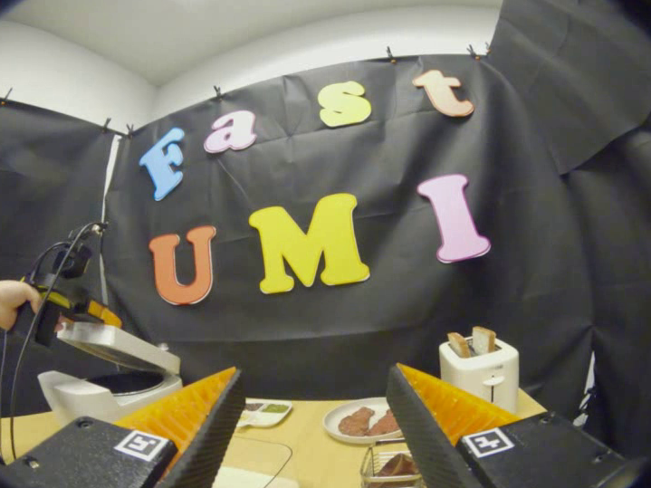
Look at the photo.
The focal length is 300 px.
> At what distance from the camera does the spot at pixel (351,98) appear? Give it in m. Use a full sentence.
From the viewpoint of this photo, the spot at pixel (351,98) is 1.012 m away.
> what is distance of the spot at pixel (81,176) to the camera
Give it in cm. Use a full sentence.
The spot at pixel (81,176) is at a depth of 94.5 cm.
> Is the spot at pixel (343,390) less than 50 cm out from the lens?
no
